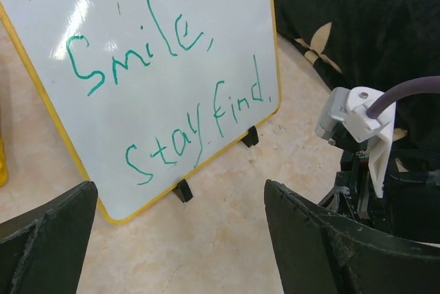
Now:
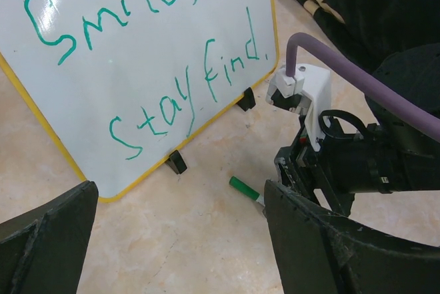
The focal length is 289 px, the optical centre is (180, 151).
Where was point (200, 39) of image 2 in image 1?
[211, 80]
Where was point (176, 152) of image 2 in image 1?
[183, 181]
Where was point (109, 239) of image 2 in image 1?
[115, 260]
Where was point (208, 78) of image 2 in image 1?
[216, 115]
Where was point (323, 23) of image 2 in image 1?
[322, 72]
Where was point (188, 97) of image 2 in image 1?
[197, 131]
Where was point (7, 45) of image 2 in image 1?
[48, 77]
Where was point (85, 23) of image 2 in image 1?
[114, 62]
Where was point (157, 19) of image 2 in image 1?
[175, 61]
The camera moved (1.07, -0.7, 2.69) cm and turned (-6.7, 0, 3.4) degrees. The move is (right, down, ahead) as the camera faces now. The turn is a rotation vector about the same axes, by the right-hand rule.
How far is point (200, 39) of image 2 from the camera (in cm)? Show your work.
In image 1: (211, 80)
Lens distortion: small
Corrected for the turn = (211, 80) rotated by (6.7, 0, -3.4) degrees = (207, 41)
Parallax in x = 207 - 200 = 7 px, too small to triangulate
Estimated depth ~ 34.1 cm
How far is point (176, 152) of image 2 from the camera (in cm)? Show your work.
In image 1: (183, 181)
Lens distortion: small
Corrected for the turn = (183, 181) rotated by (6.7, 0, -3.4) degrees = (184, 147)
Parallax in x = 184 - 176 = 8 px, too small to triangulate
Estimated depth ~ 35.4 cm
